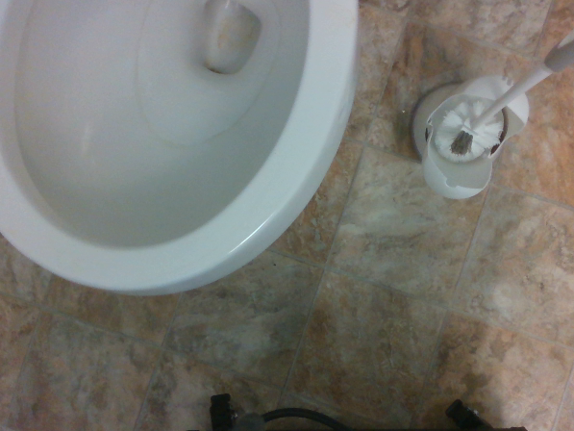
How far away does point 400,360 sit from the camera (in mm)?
852

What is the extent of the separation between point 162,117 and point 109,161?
0.093 metres

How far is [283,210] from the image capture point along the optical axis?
1.664 ft

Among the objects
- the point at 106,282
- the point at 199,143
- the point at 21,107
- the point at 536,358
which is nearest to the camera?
the point at 106,282

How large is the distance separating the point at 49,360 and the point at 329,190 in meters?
0.490

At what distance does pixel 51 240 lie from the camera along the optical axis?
520 mm

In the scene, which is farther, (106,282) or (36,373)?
(36,373)

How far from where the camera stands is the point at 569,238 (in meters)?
0.843

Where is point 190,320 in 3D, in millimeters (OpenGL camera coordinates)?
(-143, -157, -869)

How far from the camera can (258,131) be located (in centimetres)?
63.7

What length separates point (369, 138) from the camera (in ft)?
2.819

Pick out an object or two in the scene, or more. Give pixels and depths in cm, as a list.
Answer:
- toilet brush (464, 125): 74.3 cm

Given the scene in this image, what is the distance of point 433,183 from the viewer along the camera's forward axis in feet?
2.365

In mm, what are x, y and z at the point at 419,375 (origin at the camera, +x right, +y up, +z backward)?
(192, -233, -851)

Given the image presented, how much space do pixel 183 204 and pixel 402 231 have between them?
0.374 m

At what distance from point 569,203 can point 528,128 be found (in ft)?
0.402

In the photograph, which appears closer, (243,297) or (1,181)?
(1,181)

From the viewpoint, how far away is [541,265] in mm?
843
